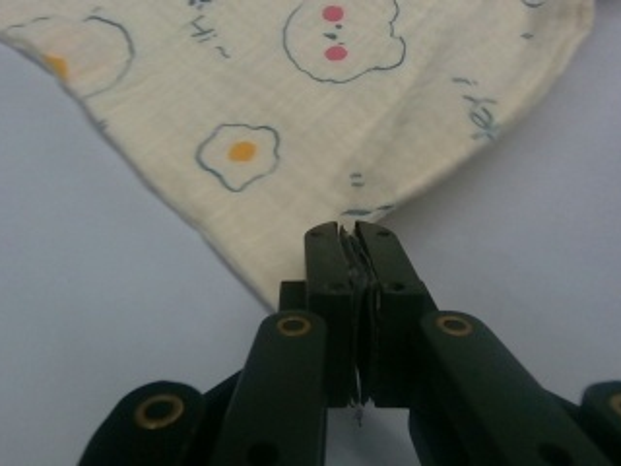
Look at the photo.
Depth to the spot at pixel [123, 338], please.
Close to 4.9 inches.
Estimate the camera's range to the spot at pixel [493, 251].
About 4.9 inches.
For this image, determine the depth of the spot at pixel [565, 270].
Close to 4.7 inches.
How far is the spot at pixel [123, 338] away from the spot at pixel [24, 127]?
My estimate is 4.0 inches.
How much distance separates the camera from the spot at pixel [212, 276]?
It's roughly 4.6 inches from the lens.
